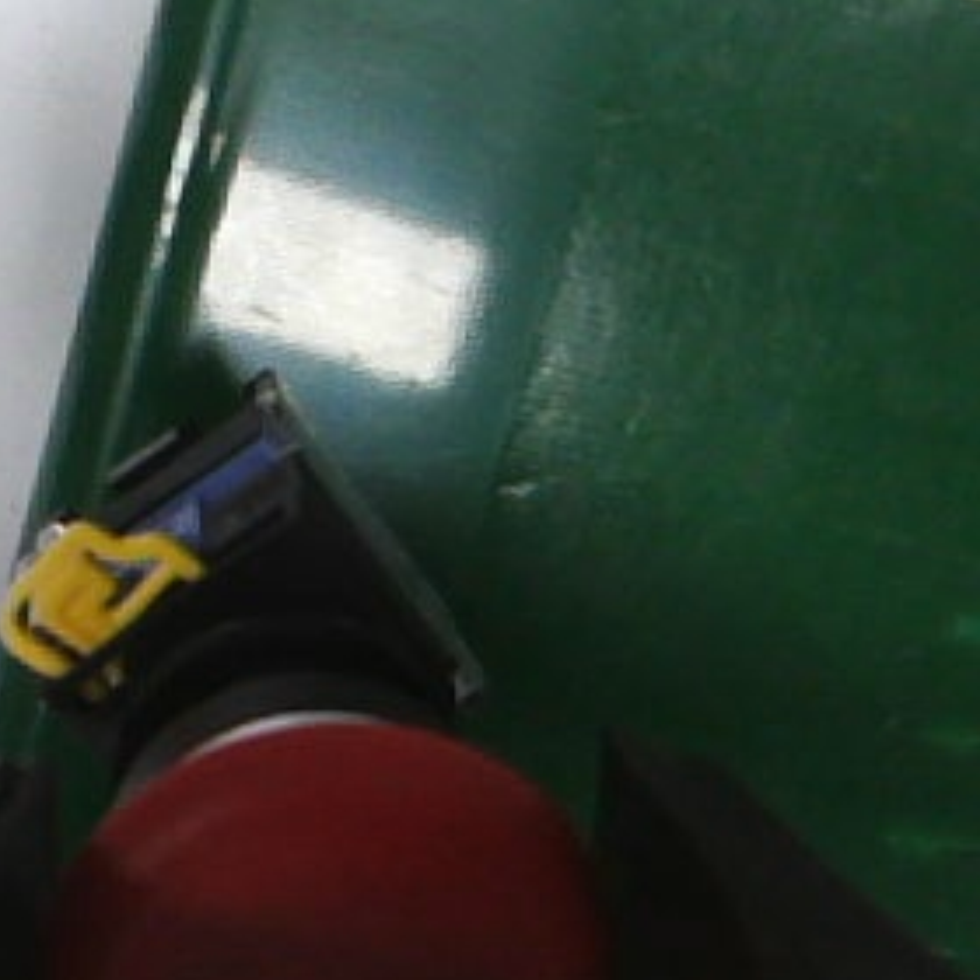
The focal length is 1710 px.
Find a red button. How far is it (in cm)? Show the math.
Pixel: (327, 957)
Edges: (54, 974), (600, 974)
Size in the image = 600 − 54 = 546 px
Real size ≈ 3.8 cm
Distance = focal length × real size ÷ size in the image = 1710 × 3.8 ÷ 546 = 11.9 cm
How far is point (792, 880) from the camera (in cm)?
10.3
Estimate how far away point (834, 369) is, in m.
0.212
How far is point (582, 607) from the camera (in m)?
0.212
